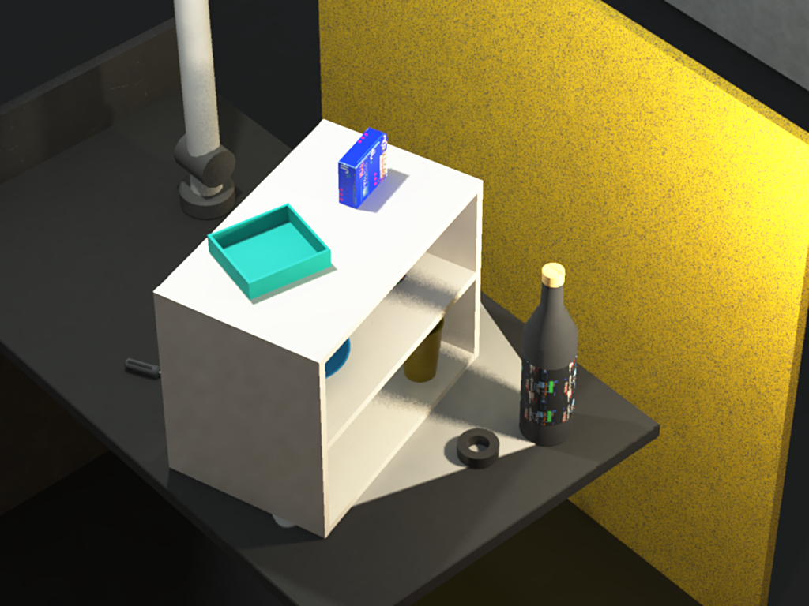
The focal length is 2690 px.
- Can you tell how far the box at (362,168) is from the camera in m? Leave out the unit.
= 3.62
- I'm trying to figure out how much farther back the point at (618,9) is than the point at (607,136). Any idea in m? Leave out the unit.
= 1.63
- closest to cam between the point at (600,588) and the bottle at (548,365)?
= bottle at (548,365)
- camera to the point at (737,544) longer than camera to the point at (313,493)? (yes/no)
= yes
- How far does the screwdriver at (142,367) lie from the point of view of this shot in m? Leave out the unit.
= 3.89
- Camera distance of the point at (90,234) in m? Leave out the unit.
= 4.13
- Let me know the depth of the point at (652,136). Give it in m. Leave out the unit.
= 3.99
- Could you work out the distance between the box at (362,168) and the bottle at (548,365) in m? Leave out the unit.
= 0.37
